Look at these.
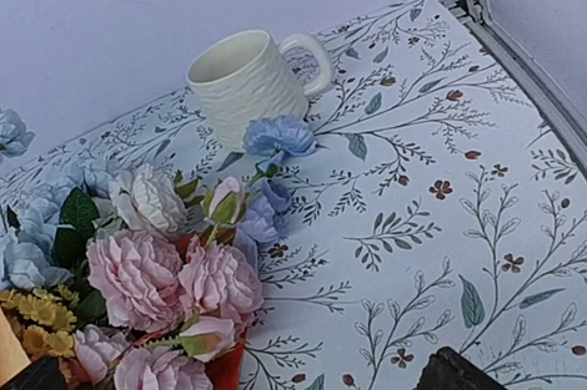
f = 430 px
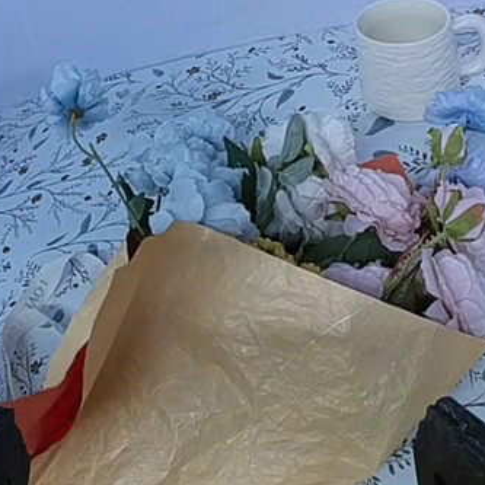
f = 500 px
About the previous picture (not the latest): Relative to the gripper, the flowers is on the left.
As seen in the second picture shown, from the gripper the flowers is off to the right.
